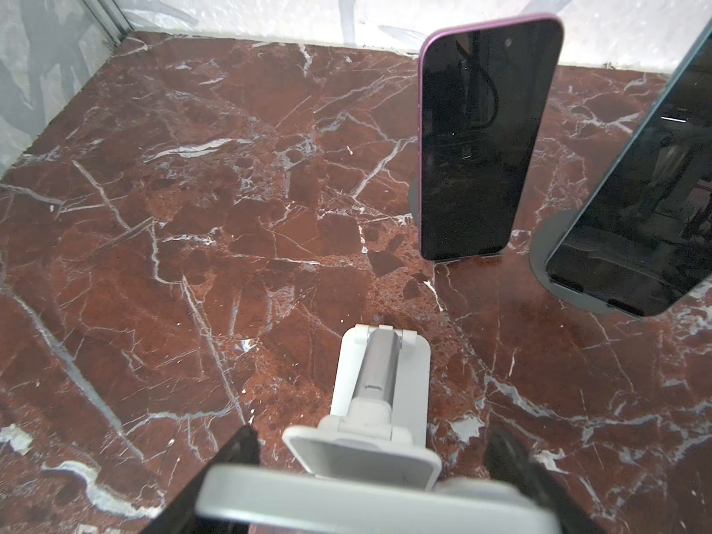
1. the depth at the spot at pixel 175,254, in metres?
About 0.292 m
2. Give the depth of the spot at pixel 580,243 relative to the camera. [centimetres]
About 17.7 cm
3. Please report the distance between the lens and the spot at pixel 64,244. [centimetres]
About 31.6 cm
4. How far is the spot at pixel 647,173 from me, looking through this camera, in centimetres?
About 14.3 cm
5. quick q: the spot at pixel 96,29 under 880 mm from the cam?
Yes
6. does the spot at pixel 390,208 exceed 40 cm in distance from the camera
No
